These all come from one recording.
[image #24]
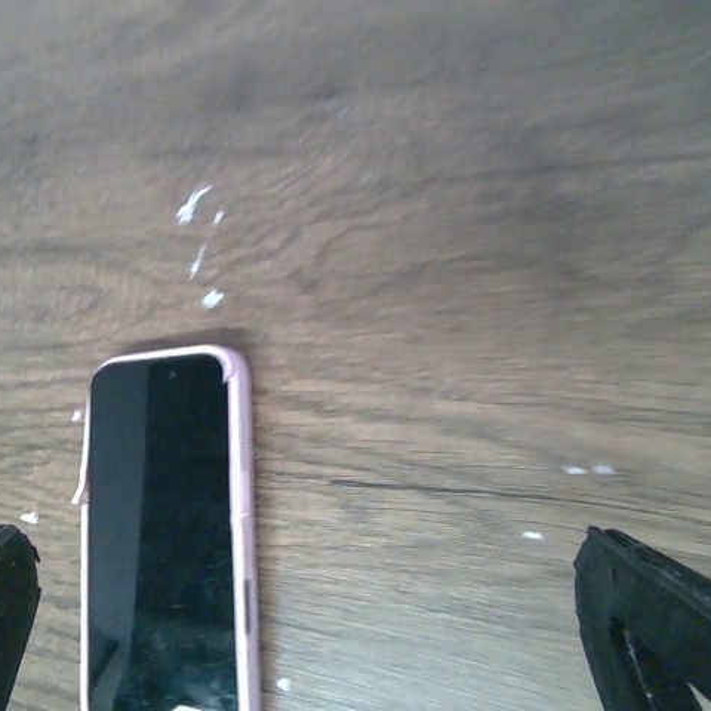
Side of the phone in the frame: left.
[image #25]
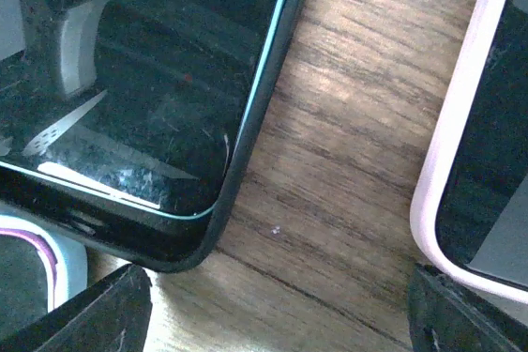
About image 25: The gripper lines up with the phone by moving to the right.
